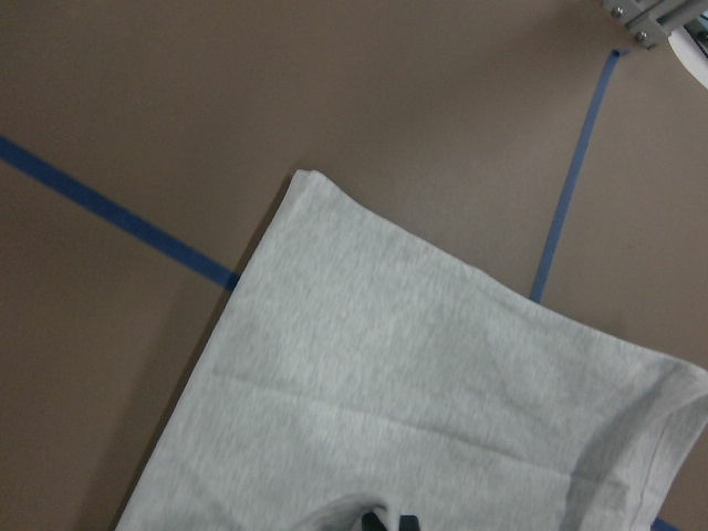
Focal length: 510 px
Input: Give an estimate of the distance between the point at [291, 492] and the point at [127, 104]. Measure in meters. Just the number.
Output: 0.23
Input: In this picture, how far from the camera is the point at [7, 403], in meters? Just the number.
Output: 0.23
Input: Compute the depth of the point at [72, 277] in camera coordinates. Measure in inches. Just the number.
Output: 10
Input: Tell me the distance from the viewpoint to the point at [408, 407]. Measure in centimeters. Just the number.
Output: 31
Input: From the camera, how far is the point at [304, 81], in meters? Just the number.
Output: 0.32
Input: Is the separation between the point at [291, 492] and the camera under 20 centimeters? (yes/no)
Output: No
